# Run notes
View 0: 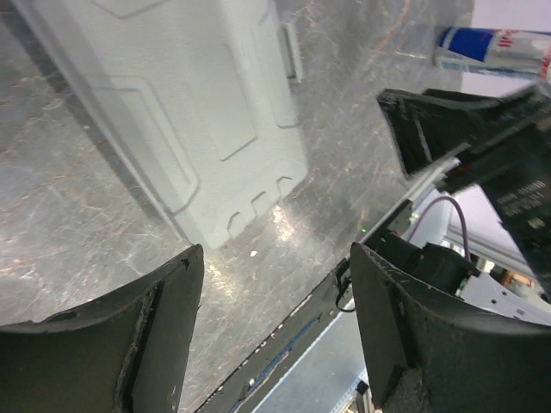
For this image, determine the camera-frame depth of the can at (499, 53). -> 40 cm
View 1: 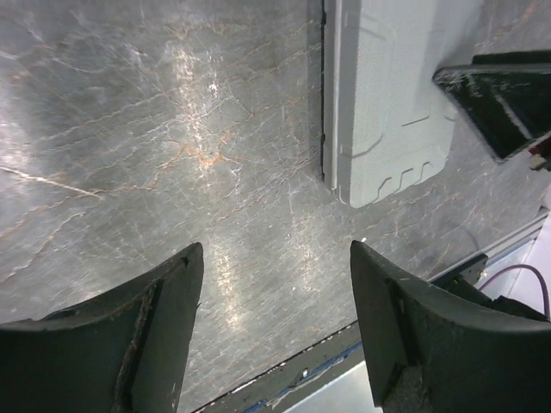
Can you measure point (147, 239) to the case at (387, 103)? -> 20 cm
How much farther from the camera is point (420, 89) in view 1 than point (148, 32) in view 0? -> 9 cm
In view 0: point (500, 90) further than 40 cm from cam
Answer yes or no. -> yes
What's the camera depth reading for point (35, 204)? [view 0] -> 20 cm
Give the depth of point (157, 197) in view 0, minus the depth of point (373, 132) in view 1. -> -4 cm
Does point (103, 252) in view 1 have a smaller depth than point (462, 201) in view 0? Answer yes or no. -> yes
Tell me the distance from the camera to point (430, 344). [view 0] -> 7 cm
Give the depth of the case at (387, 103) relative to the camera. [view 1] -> 24 cm
